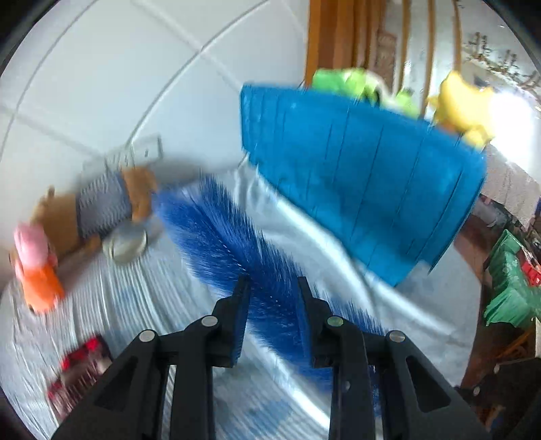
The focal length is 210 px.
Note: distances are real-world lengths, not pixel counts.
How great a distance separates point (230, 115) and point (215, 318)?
0.71m

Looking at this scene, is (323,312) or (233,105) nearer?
(323,312)

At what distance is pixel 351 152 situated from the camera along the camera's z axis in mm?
267

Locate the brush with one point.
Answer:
(230, 237)

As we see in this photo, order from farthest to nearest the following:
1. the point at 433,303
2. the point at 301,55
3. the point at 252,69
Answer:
the point at 301,55 > the point at 252,69 > the point at 433,303

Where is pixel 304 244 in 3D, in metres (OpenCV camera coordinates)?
(0.074, 0.032, 0.438)

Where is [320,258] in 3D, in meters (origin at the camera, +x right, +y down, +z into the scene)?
(0.101, 0.059, 0.408)

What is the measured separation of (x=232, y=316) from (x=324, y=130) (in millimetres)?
303

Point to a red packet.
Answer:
(81, 369)

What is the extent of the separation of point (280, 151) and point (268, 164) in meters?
0.07

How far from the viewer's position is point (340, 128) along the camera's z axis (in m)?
0.27

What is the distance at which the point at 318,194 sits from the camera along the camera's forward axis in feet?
1.19

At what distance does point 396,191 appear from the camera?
0.23 metres

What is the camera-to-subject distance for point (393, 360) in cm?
5.3

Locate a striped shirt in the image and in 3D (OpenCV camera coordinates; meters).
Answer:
(101, 206), at (-0.396, -0.053, 0.369)

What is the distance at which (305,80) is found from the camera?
68.3 centimetres

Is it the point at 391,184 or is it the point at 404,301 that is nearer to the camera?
the point at 391,184

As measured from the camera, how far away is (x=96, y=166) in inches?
15.98

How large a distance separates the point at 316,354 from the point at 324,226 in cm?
38.2

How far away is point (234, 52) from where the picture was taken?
1.619 feet
